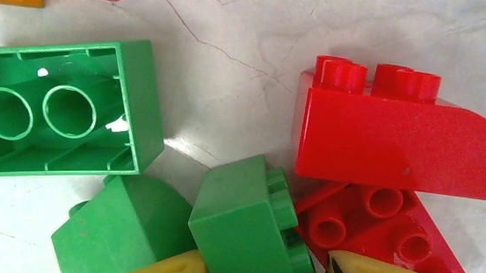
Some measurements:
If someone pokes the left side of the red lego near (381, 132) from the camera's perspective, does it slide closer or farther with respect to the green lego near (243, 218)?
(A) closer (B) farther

B

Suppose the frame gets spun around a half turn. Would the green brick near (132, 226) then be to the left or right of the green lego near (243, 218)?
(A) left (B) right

B

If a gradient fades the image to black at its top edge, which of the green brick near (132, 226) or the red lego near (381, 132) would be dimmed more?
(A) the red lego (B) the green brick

A

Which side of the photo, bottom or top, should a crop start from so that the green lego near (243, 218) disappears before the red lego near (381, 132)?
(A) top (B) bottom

B

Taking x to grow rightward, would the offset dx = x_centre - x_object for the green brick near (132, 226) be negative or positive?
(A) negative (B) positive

B

